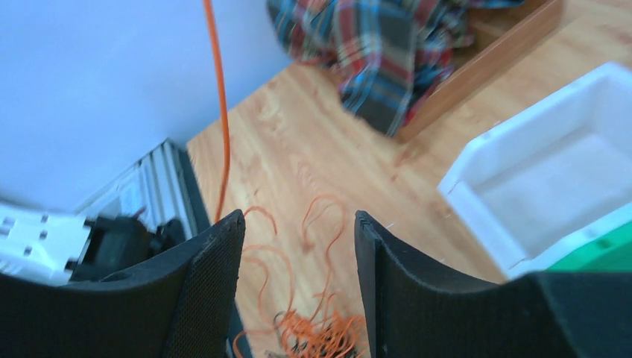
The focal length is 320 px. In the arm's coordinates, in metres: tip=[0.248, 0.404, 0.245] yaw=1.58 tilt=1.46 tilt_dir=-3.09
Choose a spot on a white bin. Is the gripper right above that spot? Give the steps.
White bin: at (536, 184)
Spot straight below the gripper: (395, 312)
Gap right in the picture ~ 0.165 m
Gap up in the picture ~ 0.111 m
Picture right, in the arm's axes = (cos(yaw), sin(yaw)) = (cos(1.58), sin(1.58)) = (-0.009, 1.000)
Picture up, in the arm's axes = (-sin(yaw), cos(yaw)) = (-1.000, -0.009)
Move = gap right * picture right + gap up * picture up = 0.165 * (-0.009, 1.000) + 0.111 * (-1.000, -0.009) = (-0.112, 0.164) m
Target = tip + move = (0.248, 0.404) + (-0.112, 0.164) = (0.136, 0.568) m
Length of the move = sqrt((-0.112)**2 + 0.164**2) = 0.199 m
Lined up (within 0.02 m)? 0.199 >= 0.02, so no
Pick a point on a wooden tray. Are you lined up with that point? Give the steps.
Wooden tray: at (510, 29)
Spot straight below the gripper: (395, 312)
Gap right in the picture ~ 0.193 m
Gap up in the picture ~ 0.295 m
Picture right, in the arm's axes = (cos(yaw), sin(yaw)) = (cos(1.58), sin(1.58)) = (-0.009, 1.000)
Picture up, in the arm's axes = (-sin(yaw), cos(yaw)) = (-1.000, -0.009)
Move = gap right * picture right + gap up * picture up = 0.193 * (-0.009, 1.000) + 0.295 * (-1.000, -0.009) = (-0.297, 0.190) m
Target = tip + move = (0.248, 0.404) + (-0.297, 0.190) = (-0.049, 0.594) m
Length of the move = sqrt((-0.297)**2 + 0.190**2) = 0.353 m
Lined up (within 0.02 m)? 0.353 >= 0.02, so no
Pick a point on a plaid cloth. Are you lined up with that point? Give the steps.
Plaid cloth: at (384, 40)
Spot straight below the gripper: (395, 312)
Gap right in the picture ~ 0.049 m, ignoring height (the point only appears left of the landing spot because of the viewpoint)
Gap up in the picture ~ 0.256 m
Picture right, in the arm's axes = (cos(yaw), sin(yaw)) = (cos(1.58), sin(1.58)) = (-0.009, 1.000)
Picture up, in the arm's axes = (-sin(yaw), cos(yaw)) = (-1.000, -0.009)
Move = gap right * picture right + gap up * picture up = 0.049 * (-0.009, 1.000) + 0.256 * (-1.000, -0.009) = (-0.256, 0.047) m
Target = tip + move = (0.248, 0.404) + (-0.256, 0.047) = (-0.008, 0.451) m
Length of the move = sqrt((-0.256)**2 + 0.047**2) = 0.260 m
Lined up (within 0.02 m)? 0.260 >= 0.02, so no
